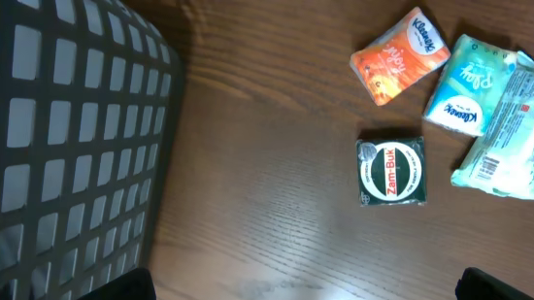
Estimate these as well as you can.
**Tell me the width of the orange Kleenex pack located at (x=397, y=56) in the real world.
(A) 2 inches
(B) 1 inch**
A

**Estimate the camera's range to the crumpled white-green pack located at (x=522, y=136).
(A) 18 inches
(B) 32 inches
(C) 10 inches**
C

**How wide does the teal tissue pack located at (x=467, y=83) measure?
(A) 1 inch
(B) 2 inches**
B

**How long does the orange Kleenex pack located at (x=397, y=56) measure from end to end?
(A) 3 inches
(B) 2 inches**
A

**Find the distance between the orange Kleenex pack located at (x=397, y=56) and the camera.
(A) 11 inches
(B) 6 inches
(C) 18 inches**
A

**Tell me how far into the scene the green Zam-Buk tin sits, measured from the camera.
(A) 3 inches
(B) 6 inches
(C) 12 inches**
C

